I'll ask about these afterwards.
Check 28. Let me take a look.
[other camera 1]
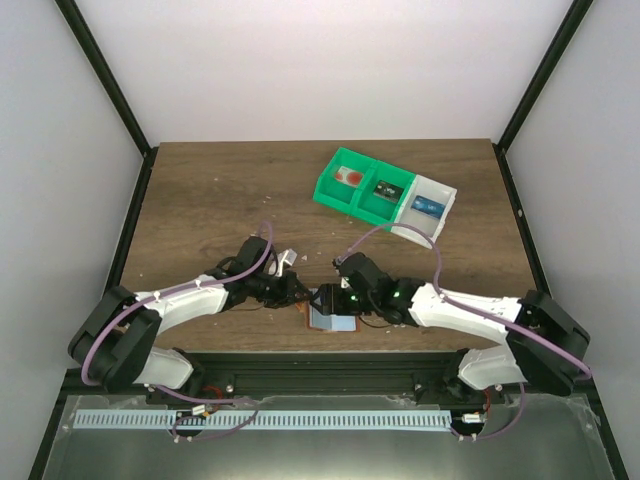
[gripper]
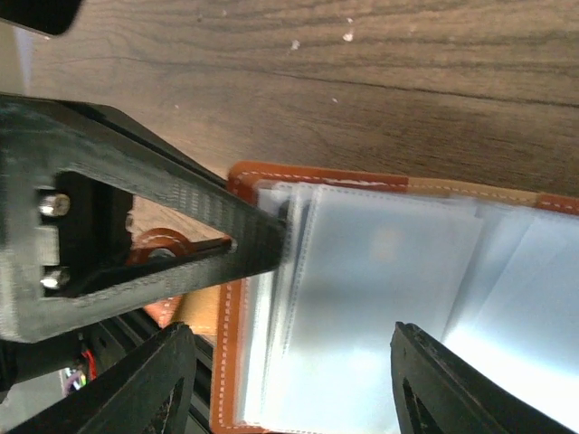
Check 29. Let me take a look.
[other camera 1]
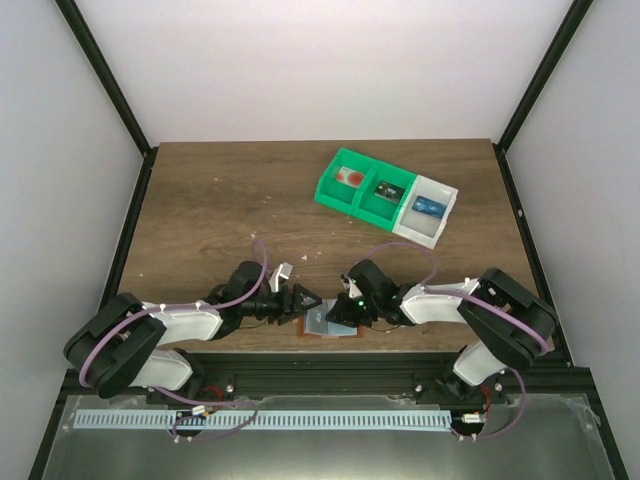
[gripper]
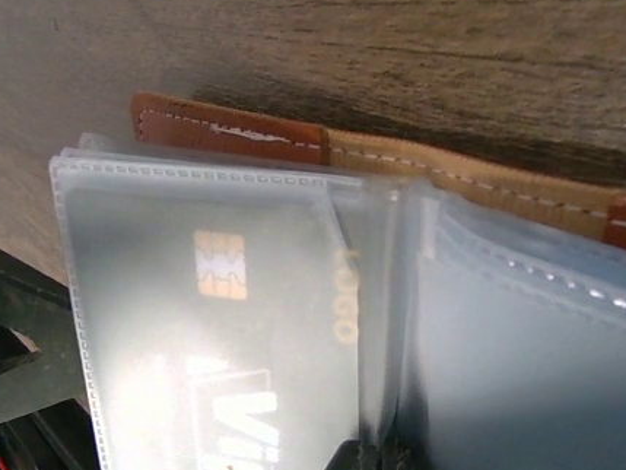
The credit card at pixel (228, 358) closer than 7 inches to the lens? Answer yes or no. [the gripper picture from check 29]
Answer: Yes.
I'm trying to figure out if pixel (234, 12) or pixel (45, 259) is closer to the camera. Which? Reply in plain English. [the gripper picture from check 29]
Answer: Of pixel (234, 12) and pixel (45, 259), nearest the camera position is pixel (234, 12).
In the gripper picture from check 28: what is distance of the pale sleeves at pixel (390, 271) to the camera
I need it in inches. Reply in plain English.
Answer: The camera is separated from the pale sleeves at pixel (390, 271) by 4.5 inches.
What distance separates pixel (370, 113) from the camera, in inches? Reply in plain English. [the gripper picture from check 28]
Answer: Pixel (370, 113) lies at roughly 6.5 inches from the camera.
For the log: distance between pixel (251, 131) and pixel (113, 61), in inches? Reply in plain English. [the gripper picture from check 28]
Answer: The straight-line distance between pixel (251, 131) and pixel (113, 61) is 7.8 inches.
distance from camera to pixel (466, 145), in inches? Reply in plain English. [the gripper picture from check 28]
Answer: Pixel (466, 145) has a depth from the camera of 5.5 inches.
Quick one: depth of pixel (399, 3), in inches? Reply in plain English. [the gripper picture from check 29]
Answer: In camera coordinates, pixel (399, 3) has a depth of 3.0 inches.
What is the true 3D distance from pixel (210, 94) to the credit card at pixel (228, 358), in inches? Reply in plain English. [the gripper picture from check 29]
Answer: The credit card at pixel (228, 358) lies at a distance from pixel (210, 94) of about 2.1 inches.
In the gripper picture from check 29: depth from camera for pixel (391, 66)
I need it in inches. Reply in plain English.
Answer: Pixel (391, 66) is at a depth of 3.2 inches.
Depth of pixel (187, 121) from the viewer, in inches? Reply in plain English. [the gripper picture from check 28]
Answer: The distance from the camera to pixel (187, 121) comes out to 9.9 inches.
